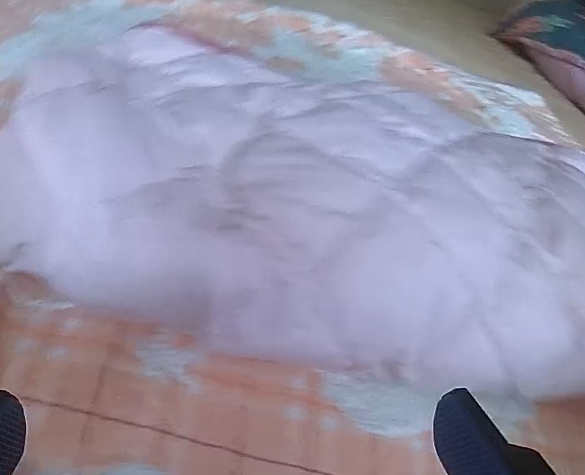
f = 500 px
what is distance of pixel (65, 244) to the camera
Answer in cm. Use a full sentence. Pixel (65, 244) appears at a camera distance of 19.2 centimetres.
camera to pixel (269, 23) distance pls
Answer in cm. Use a full sentence. From where the picture was taken, pixel (269, 23) is about 76.4 centimetres away.
Give me the depth of pixel (542, 55). Answer in cm. Use a full sentence. Pixel (542, 55) sits 117.9 centimetres from the camera.
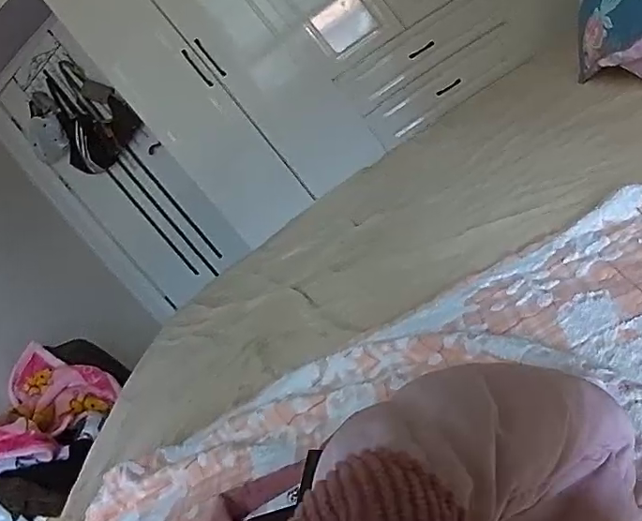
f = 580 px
what is distance of pixel (205, 244) to the camera
Answer in cm. Use a full sentence. Pixel (205, 244) appears at a camera distance of 336.4 centimetres.
camera to pixel (265, 64) distance pls
Answer in cm. Use a full sentence. From where the picture was taken, pixel (265, 64) is about 247.3 centimetres away.
Give me the depth of pixel (484, 37). Answer in cm. Use a full sentence. Pixel (484, 37) sits 237.0 centimetres from the camera.
